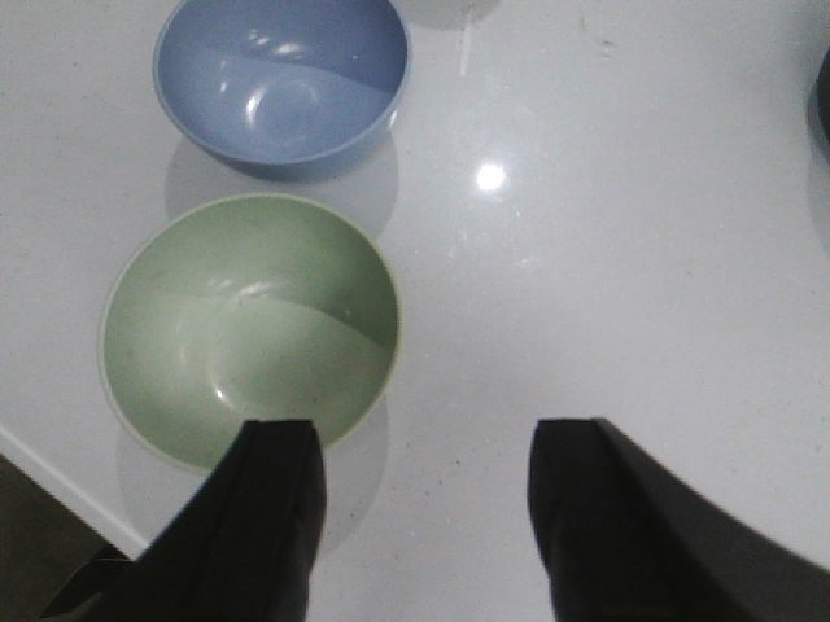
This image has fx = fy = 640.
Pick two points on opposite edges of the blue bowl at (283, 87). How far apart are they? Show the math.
Physical span ≈ 13.0 cm
Edge pixels: (156, 88), (401, 88)
Span in the image = 401 − 156 = 245 px
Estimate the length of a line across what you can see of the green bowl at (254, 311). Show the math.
Physical span ≈ 13.0 cm
Edge pixels: (102, 357), (395, 296)
Span in the image = √((395 − 102)² + (357 − 296)²) = 299 px
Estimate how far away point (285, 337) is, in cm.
33.4
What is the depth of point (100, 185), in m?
0.38
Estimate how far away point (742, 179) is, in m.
0.38
